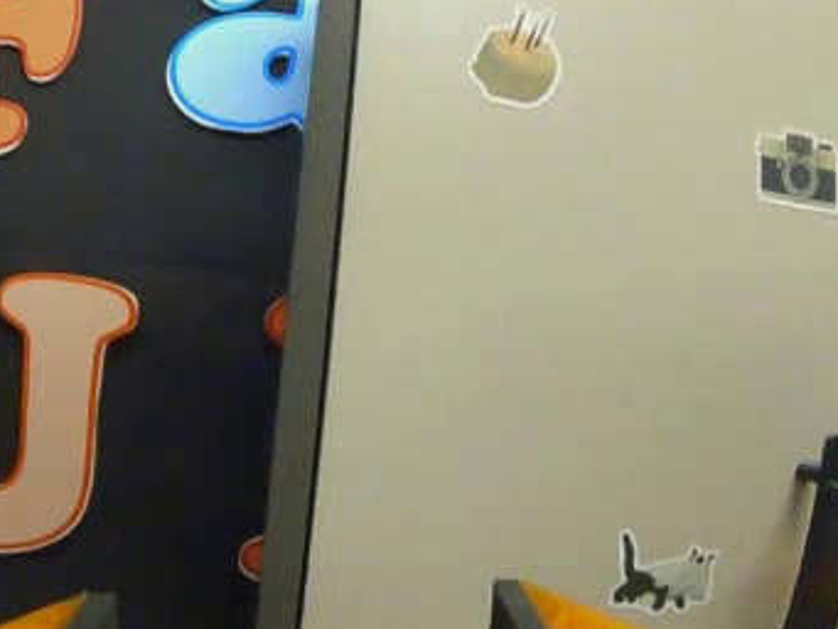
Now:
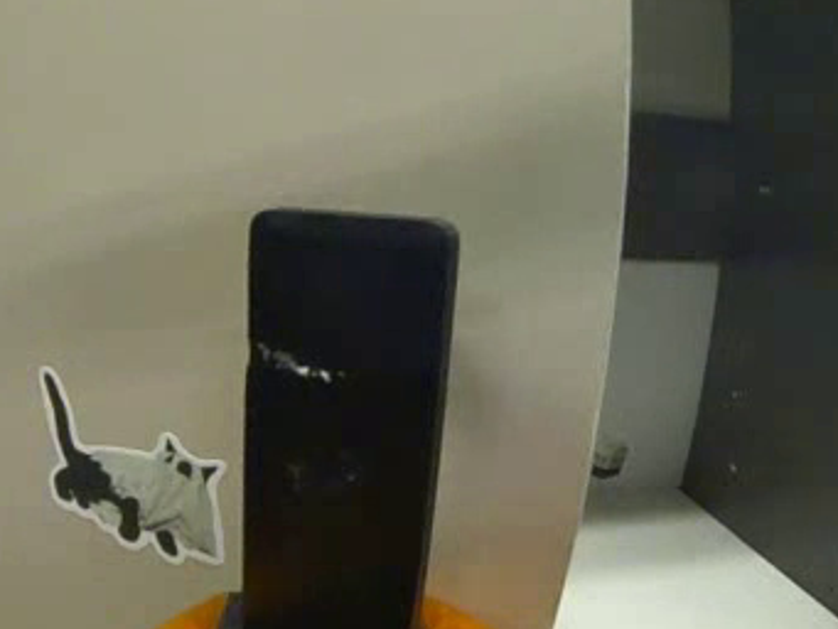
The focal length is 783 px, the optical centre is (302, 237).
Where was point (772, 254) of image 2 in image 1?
out of view
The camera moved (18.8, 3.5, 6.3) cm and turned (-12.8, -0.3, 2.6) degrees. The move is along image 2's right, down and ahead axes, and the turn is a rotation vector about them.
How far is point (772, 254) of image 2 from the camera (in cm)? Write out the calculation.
Same point in image 1: out of view, so can't triangulate
Depth by eye: about 47.2 cm
